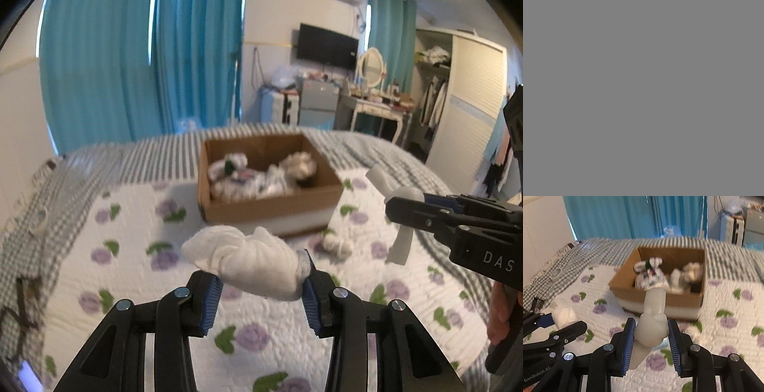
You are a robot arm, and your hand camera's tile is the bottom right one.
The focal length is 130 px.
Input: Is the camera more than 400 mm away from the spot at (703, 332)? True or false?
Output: false
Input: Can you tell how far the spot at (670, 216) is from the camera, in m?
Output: 1.950
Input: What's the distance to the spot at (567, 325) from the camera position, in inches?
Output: 5.8
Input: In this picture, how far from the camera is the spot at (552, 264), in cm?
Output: 70.7
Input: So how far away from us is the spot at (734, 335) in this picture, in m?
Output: 0.261
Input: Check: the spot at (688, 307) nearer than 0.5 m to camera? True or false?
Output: true
